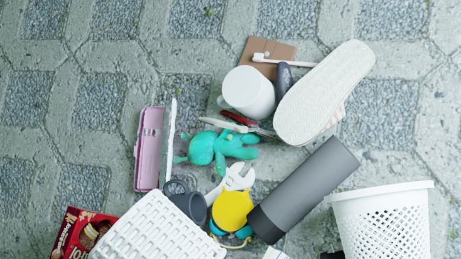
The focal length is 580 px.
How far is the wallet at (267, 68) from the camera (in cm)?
126.5
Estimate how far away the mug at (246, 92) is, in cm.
122.3
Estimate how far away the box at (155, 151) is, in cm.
129.3
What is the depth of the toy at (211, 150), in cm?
123.2
